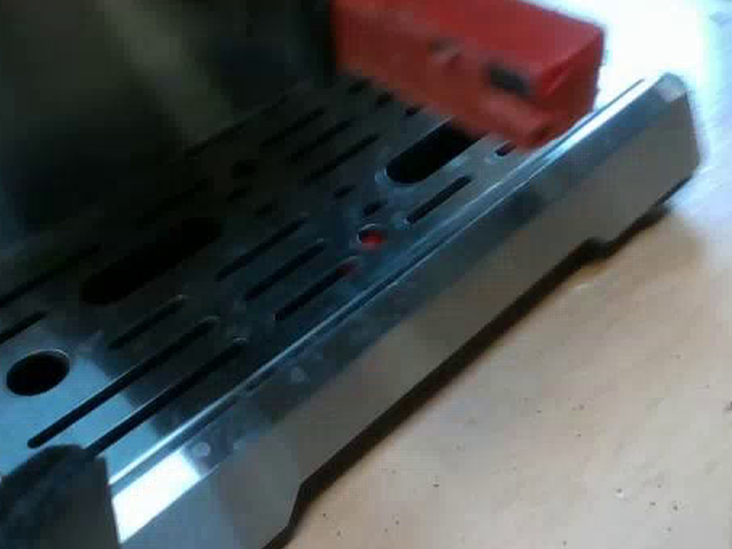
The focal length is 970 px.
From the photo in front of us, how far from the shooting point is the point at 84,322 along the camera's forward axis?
0.324 metres

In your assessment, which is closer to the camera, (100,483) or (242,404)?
(100,483)

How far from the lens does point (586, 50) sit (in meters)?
0.150

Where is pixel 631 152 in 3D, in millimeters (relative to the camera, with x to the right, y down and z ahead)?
(103, -47, 377)

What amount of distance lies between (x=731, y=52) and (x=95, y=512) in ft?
1.555

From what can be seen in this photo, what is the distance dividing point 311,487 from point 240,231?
0.309 ft

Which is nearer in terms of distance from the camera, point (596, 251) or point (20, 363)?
point (20, 363)

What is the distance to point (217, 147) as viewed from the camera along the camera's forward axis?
39.6 cm

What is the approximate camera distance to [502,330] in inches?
14.73

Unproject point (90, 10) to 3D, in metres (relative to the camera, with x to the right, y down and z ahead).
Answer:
(-0.093, -0.089, 0.338)

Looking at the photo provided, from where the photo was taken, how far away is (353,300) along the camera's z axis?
31.8 cm

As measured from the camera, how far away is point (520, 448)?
0.331m

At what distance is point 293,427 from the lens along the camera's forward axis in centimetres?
29.4

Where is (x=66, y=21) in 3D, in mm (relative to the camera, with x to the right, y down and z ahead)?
(-99, -84, 333)

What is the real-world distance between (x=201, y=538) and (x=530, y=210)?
0.524 ft

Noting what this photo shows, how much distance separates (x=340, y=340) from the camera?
309 mm

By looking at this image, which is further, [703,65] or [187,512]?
[703,65]

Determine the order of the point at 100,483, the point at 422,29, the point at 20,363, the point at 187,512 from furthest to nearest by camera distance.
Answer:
1. the point at 20,363
2. the point at 187,512
3. the point at 422,29
4. the point at 100,483

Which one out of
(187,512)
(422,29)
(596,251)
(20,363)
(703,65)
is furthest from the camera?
(703,65)

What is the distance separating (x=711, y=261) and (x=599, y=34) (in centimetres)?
26.2

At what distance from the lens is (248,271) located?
0.335 meters

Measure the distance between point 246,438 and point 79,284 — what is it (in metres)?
0.094

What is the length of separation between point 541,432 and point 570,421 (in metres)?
0.011
